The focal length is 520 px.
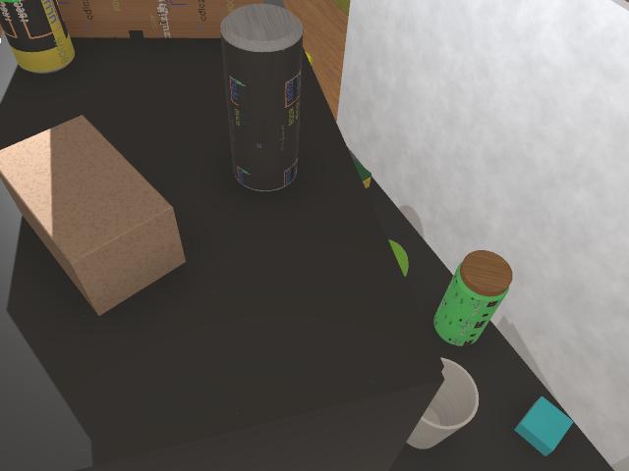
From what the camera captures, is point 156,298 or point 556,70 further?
point 556,70

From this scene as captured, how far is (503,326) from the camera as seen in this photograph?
1.28m

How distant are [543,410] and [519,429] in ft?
0.12

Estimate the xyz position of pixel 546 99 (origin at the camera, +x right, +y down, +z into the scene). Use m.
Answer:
(0.413, -0.242, 0.932)

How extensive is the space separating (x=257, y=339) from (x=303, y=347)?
3.0cm

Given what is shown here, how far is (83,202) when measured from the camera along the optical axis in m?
0.33

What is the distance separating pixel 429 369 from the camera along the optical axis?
1.105 ft

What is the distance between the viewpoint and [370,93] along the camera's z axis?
4.781 feet

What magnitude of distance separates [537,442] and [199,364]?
18.14 inches

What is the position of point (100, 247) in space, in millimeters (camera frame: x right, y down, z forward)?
(-126, 7, 309)

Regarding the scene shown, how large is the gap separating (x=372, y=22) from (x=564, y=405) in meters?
1.02

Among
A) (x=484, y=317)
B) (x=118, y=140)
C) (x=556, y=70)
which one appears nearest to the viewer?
(x=118, y=140)

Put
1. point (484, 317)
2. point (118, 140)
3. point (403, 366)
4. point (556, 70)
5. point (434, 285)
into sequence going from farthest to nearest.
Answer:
1. point (556, 70)
2. point (434, 285)
3. point (484, 317)
4. point (118, 140)
5. point (403, 366)

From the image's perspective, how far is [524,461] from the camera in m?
0.61

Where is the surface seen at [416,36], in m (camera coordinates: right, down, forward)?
(0.231, -0.453, 1.194)

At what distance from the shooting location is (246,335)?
13.59 inches

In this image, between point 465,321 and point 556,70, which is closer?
point 465,321

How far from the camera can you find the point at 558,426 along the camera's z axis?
0.61m

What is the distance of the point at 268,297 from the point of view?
0.36 m

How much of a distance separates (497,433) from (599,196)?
0.49m

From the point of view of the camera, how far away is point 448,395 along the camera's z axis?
1.962ft

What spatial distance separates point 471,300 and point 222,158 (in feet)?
1.11
